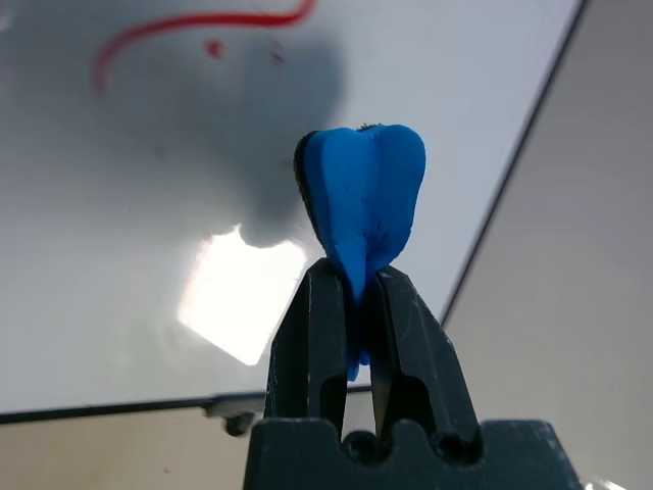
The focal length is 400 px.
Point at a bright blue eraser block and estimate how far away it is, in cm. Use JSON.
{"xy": [365, 199], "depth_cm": 11.0}
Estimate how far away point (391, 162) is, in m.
0.110
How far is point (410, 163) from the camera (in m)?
0.111
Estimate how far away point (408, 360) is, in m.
0.085
